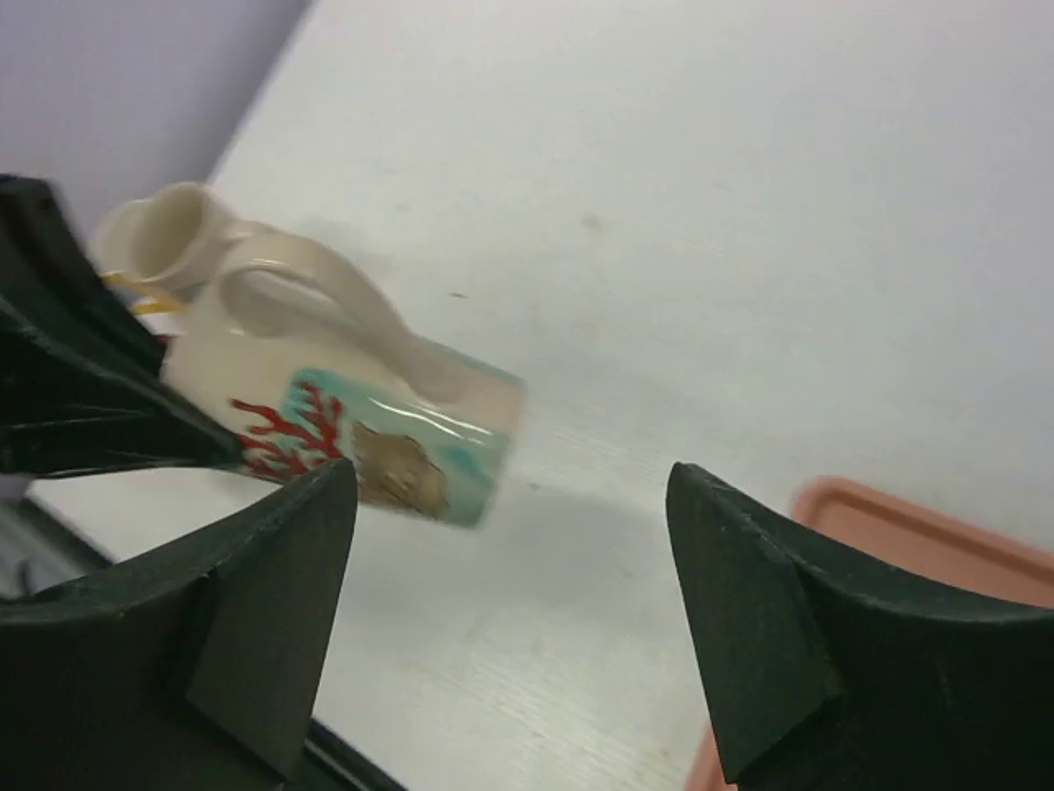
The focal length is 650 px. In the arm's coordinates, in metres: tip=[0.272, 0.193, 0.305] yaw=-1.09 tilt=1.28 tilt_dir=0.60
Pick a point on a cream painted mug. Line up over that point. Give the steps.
Cream painted mug: pixel (290, 353)
Going straight down, the gripper lands at: (696, 592)
Gap right in the picture ≈ -0.114 m
Gap up in the picture ≈ 0.072 m
Picture right, in the arm's axes = (cos(yaw), sin(yaw)) = (cos(-1.09), sin(-1.09)) = (0.462, -0.887)
Picture up, in the arm's axes = (-sin(yaw), cos(yaw)) = (0.887, 0.462)
Move = gap right × picture right + gap up × picture up = -0.114 × (0.462, -0.887) + 0.072 × (0.887, 0.462) = (0.011, 0.134) m
Goal = tip + move = (0.272, 0.193) + (0.011, 0.134) = (0.283, 0.327) m
Distance to move = √(0.011² + 0.134²) = 0.134 m
Lined up already (within 0.02 m)? 0.134 ≥ 0.02, so no
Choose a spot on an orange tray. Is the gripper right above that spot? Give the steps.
Orange tray: pixel (909, 536)
Going straight down, the gripper lands at: (696, 592)
Gap right in the picture ≈ 0.123 m
Gap up in the picture ≈ 0.025 m
Picture right, in the arm's axes = (cos(yaw), sin(yaw)) = (cos(-1.09), sin(-1.09)) = (0.462, -0.887)
Picture up, in the arm's axes = (-sin(yaw), cos(yaw)) = (0.887, 0.462)
Move = gap right × picture right + gap up × picture up = 0.123 × (0.462, -0.887) + 0.025 × (0.887, 0.462) = (0.079, -0.098) m
Goal = tip + move = (0.272, 0.193) + (0.079, -0.098) = (0.351, 0.095) m
Distance to move = √(0.079² + (-0.098)²) = 0.126 m
Lined up (within 0.02 m)? 0.126 ≥ 0.02, so no
